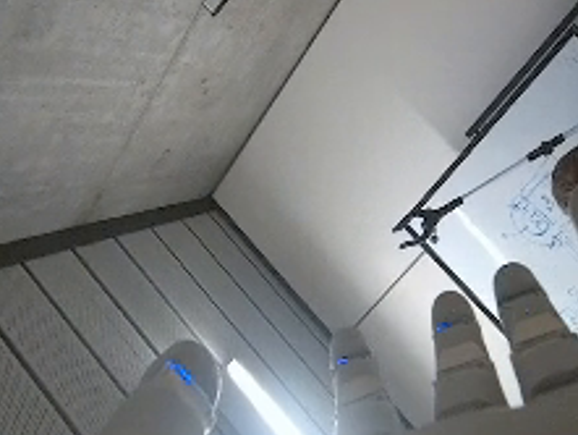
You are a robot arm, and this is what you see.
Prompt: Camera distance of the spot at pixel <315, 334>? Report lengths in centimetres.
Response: 247.3 cm

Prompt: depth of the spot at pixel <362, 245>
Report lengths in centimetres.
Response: 241.8 cm

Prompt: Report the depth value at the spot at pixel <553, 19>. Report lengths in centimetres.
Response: 198.5 cm

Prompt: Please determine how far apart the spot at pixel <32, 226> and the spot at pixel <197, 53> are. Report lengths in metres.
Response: 0.717 m

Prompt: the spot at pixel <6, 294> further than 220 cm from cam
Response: no

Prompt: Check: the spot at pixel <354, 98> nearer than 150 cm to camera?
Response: no

